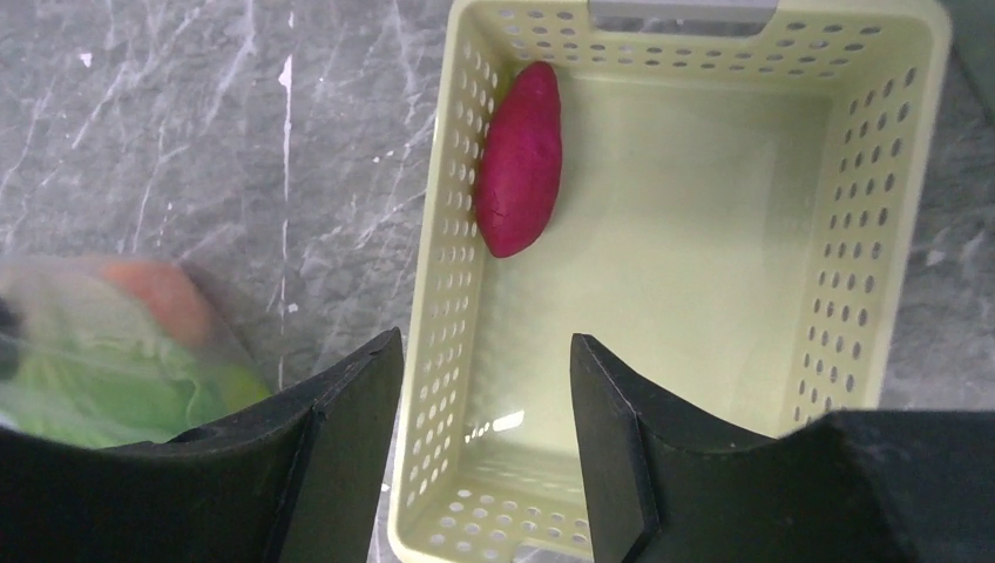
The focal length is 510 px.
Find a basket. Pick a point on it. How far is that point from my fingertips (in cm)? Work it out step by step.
Where the fingertips would meet: pixel (486, 343), depth: about 14.9 cm
Basket: pixel (874, 176), depth: about 23.3 cm
Ahead = object depth - fingertip depth = 23.3 - 14.9 = 8.4 cm
Right of the fingertips: about 17.6 cm
Down from the fingertips: about -6.6 cm
Straight-line distance = sqrt(ahead^2 + right^2 + down^2) = sqrt(8.4^2 + 17.6^2 + (-6.6)^2) = 20.6 cm
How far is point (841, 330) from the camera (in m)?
0.239
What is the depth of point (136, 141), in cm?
38.6
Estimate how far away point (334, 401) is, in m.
0.091
